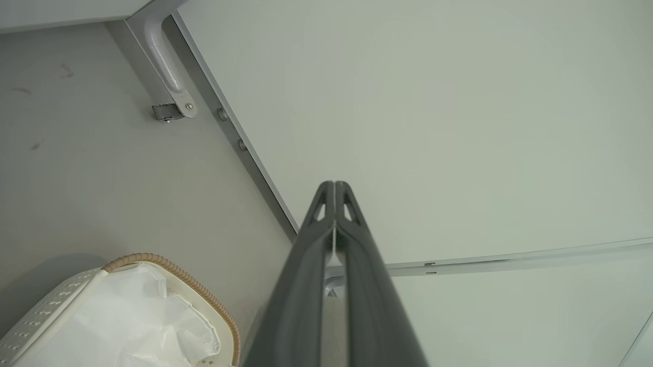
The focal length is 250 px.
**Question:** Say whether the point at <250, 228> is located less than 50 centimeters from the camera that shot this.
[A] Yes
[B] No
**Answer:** [B]

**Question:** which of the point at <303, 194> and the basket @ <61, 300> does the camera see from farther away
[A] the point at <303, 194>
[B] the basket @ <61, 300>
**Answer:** [A]

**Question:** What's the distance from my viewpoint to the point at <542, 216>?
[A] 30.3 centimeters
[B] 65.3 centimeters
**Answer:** [B]

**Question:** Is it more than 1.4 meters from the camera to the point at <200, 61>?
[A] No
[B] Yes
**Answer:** [A]

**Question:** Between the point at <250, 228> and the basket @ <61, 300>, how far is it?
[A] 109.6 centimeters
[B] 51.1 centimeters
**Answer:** [B]

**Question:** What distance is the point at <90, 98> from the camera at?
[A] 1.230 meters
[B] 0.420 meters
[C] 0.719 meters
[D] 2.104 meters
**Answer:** [B]

